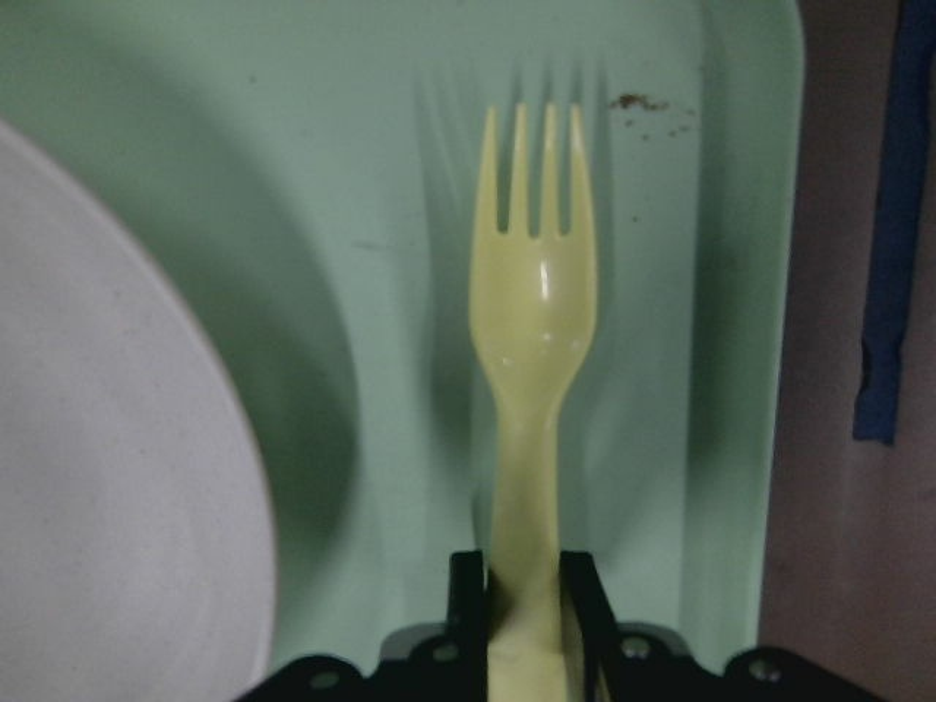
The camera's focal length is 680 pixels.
Operator: Is the fork inside 0.04 m of the manipulator's finger tips? Answer yes or no.
Robot: no
